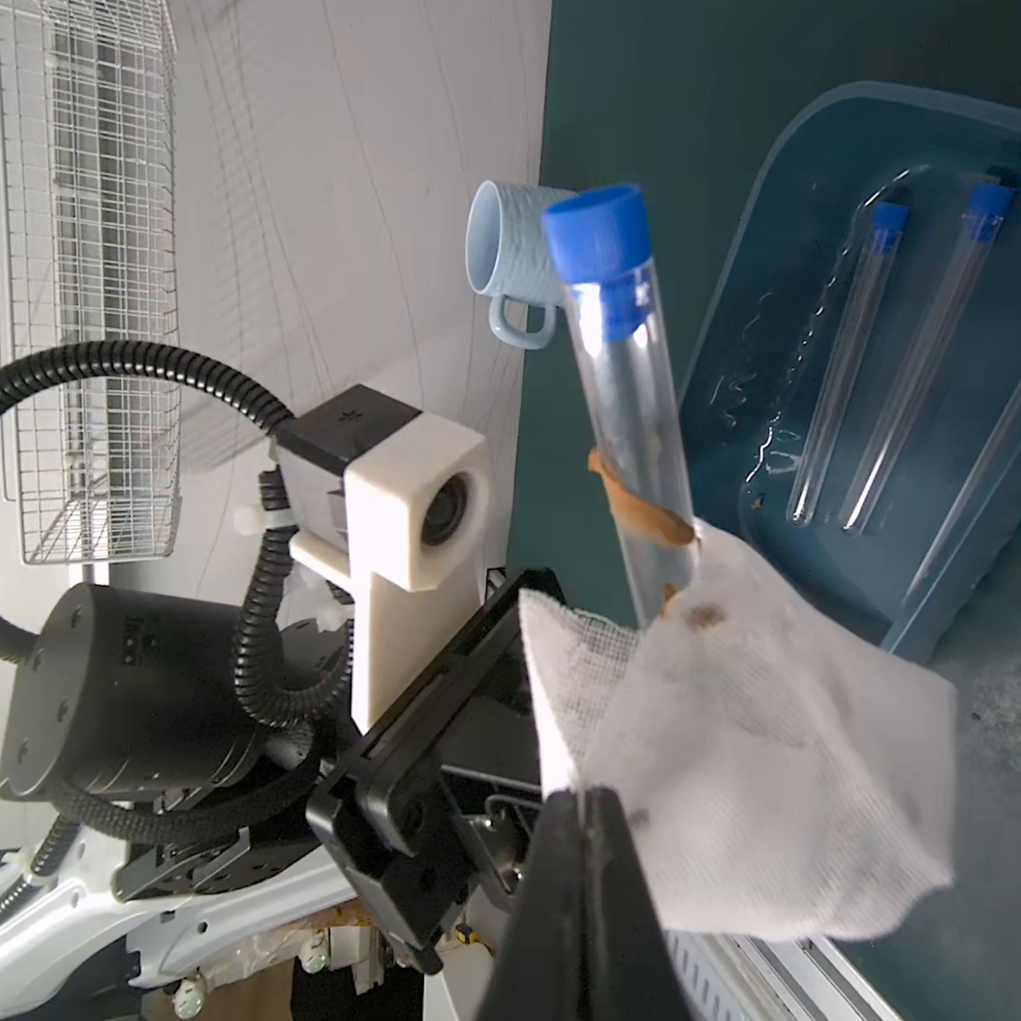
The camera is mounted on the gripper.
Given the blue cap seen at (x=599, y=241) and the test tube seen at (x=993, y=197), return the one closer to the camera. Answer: Closer: the blue cap
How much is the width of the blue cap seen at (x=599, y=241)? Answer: The blue cap seen at (x=599, y=241): about 15 mm.
